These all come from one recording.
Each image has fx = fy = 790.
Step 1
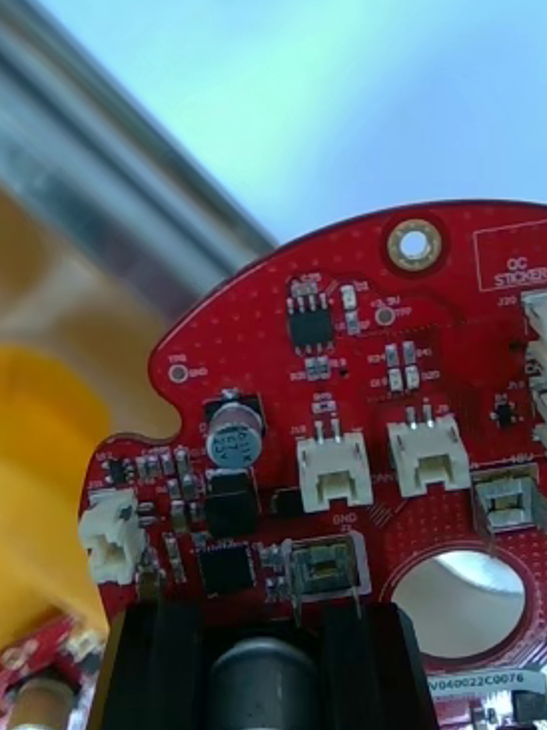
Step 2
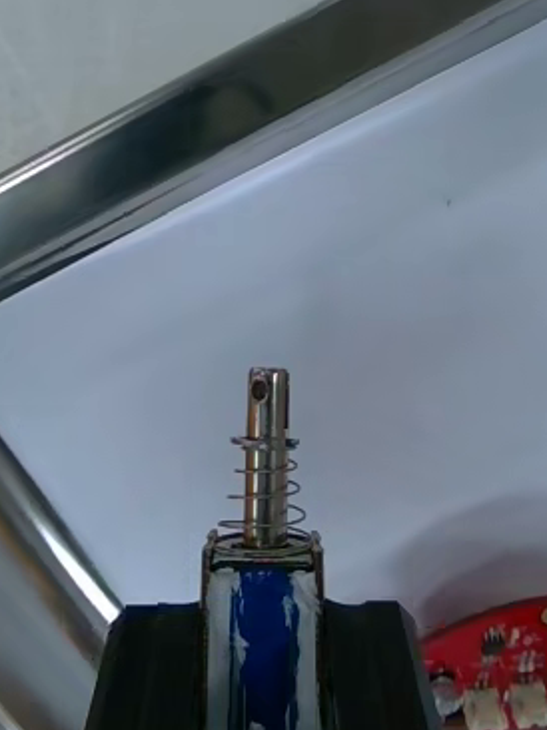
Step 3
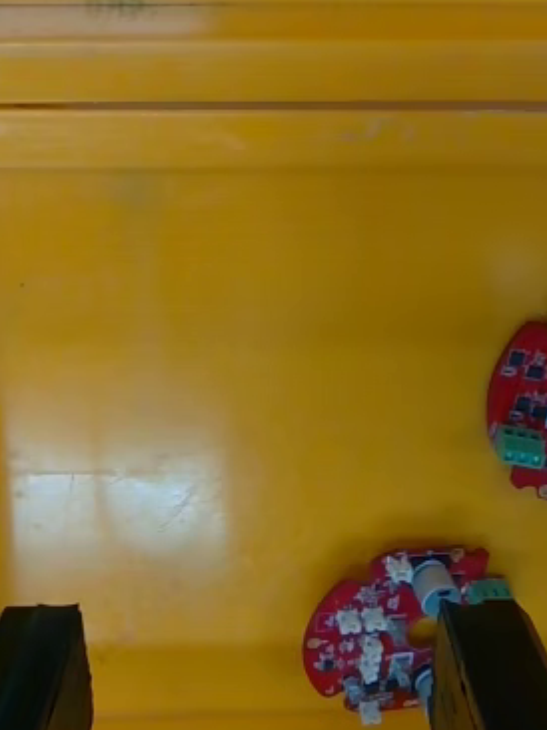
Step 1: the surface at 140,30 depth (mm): 167
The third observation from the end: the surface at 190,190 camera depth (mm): 183
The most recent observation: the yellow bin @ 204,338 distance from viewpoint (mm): 290
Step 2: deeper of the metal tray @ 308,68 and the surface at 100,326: surface at 100,326
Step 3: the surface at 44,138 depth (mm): 189
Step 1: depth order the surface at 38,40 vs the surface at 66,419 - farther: surface at 66,419
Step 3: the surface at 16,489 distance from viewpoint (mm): 319
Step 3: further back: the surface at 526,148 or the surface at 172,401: surface at 172,401
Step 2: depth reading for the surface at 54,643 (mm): 172
